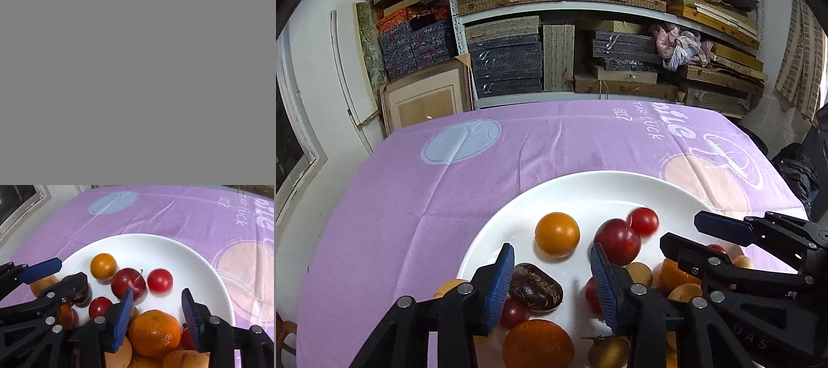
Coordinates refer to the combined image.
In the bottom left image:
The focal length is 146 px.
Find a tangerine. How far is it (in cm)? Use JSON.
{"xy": [154, 334], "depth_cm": 10.6}
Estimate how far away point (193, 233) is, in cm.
26.3
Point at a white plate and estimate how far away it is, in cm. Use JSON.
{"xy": [206, 266], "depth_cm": 16.2}
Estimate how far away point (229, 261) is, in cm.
20.7
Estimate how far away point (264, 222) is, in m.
0.26
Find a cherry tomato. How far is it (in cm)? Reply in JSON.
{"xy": [160, 281], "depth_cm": 16.5}
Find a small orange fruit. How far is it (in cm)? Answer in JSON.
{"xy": [103, 266], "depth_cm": 18.6}
